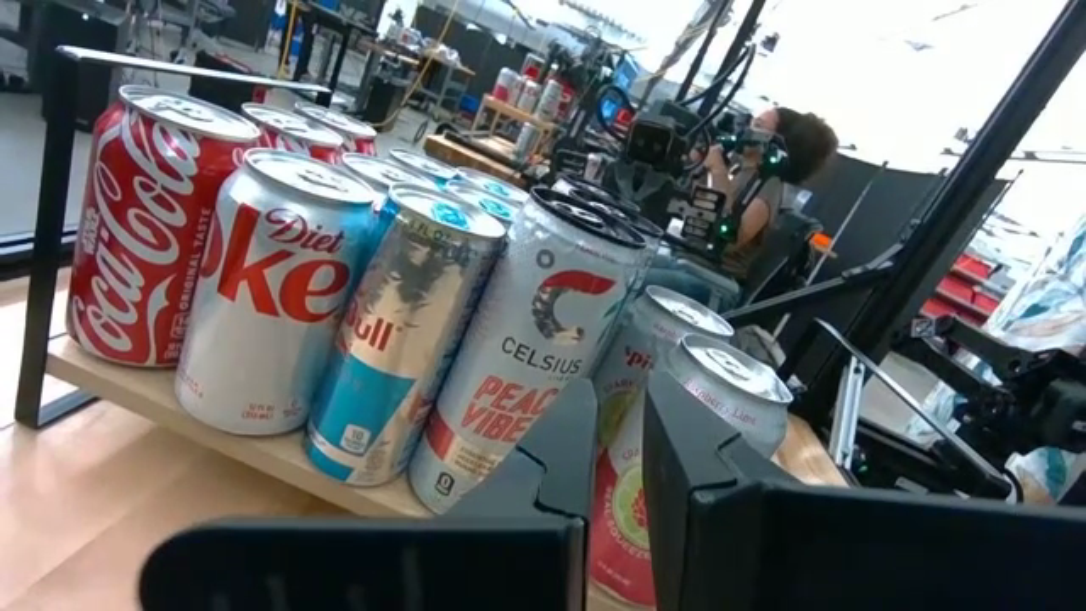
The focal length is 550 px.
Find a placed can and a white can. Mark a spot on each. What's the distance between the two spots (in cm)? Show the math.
Placed can: pixel (172, 143), depth ≈ 22.5 cm
White can: pixel (733, 382), depth ≈ 23.3 cm
Gap in the image plane ≈ 25.5 cm
Depth gap = 23.3 − 22.5 = 0.8 cm
Distance = √(gap in the image plane² + depth gap²) = √(25.5² + 0.8²) = 25.5 cm
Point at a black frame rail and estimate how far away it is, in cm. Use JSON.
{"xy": [36, 414], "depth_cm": 26.4}
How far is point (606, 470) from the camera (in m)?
0.265
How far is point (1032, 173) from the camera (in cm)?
437.1
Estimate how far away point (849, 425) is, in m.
0.716
